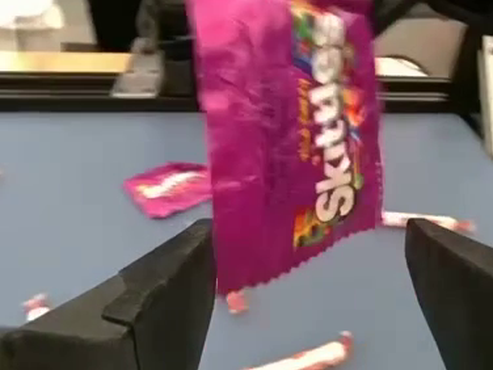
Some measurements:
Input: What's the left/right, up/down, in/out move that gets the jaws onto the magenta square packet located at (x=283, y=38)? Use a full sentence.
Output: I can touch the magenta square packet located at (x=283, y=38) with my fingertips by moving 0.008 meters left, 0.051 meters up and 0.002 meters forward.
